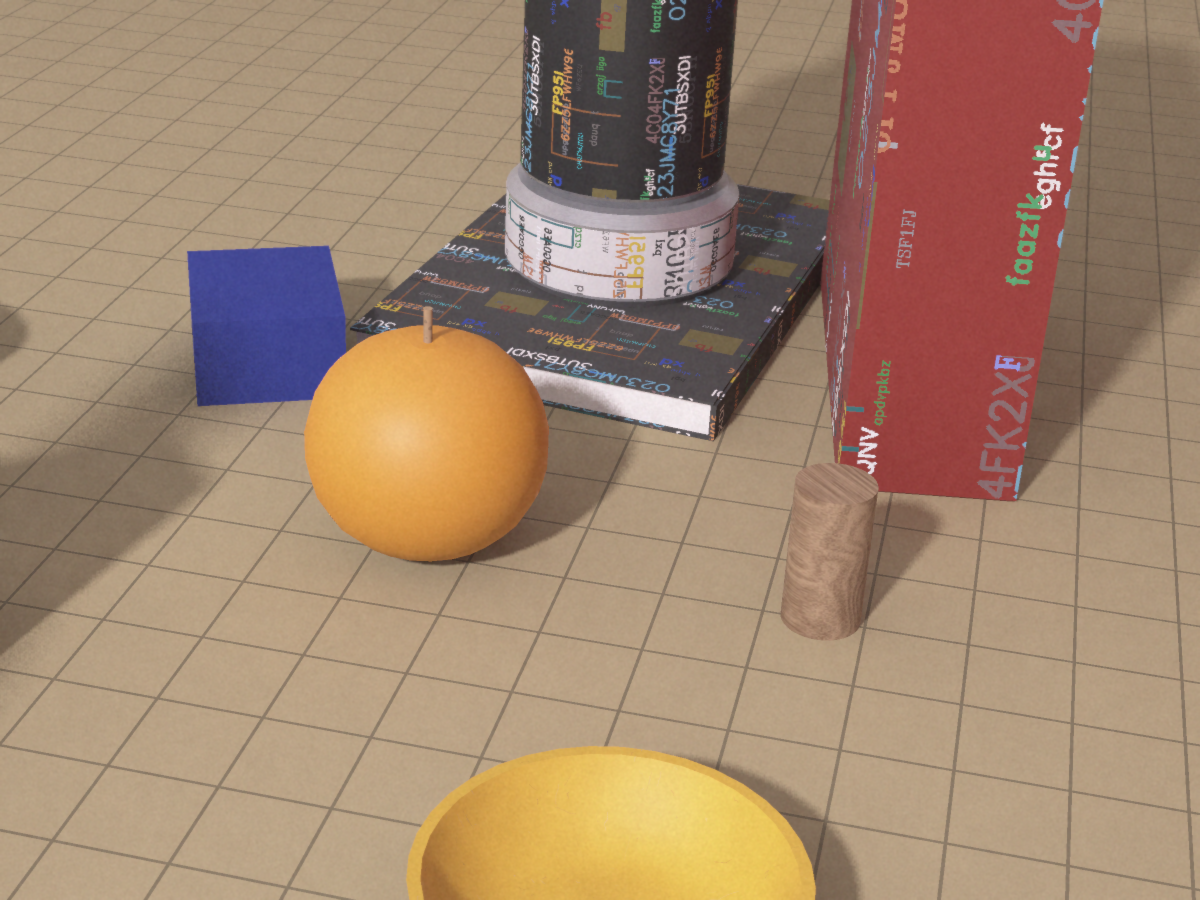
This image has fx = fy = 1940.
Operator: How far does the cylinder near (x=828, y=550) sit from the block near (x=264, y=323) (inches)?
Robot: 8.4
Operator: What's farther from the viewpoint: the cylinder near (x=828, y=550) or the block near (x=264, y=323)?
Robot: block
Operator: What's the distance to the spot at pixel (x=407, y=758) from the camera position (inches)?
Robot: 19.1
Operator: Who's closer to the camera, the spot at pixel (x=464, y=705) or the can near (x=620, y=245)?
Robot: spot at pixel (x=464, y=705)
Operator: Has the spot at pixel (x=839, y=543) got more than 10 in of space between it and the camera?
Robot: Yes.
